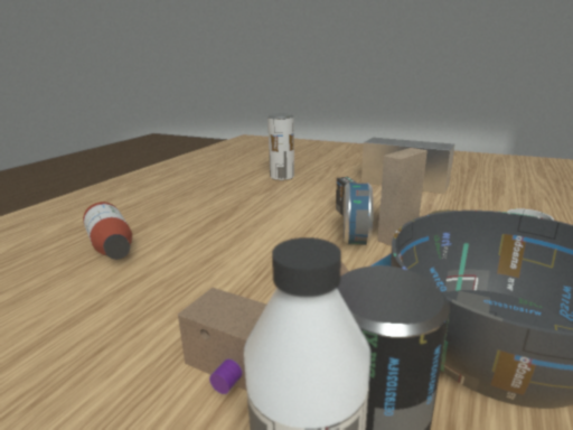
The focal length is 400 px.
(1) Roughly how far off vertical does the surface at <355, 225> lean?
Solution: 1°
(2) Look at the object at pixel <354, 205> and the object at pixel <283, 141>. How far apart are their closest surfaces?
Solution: 26.4 centimeters
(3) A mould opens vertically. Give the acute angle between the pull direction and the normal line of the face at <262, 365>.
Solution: 63°
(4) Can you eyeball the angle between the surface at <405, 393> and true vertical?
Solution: 0°
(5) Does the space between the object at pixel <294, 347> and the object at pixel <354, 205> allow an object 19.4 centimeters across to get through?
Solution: yes
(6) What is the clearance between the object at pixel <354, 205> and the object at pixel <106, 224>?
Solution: 27.7 centimeters
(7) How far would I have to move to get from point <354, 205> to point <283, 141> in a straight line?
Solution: 33.7 centimeters
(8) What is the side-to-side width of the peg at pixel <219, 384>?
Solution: 1.9 centimeters
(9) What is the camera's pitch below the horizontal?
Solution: 22°
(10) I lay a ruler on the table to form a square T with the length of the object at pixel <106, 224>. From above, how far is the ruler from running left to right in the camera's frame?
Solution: 32°
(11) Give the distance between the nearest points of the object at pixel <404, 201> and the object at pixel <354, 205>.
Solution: 1.3 centimeters
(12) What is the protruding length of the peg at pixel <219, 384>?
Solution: 1.8 centimeters
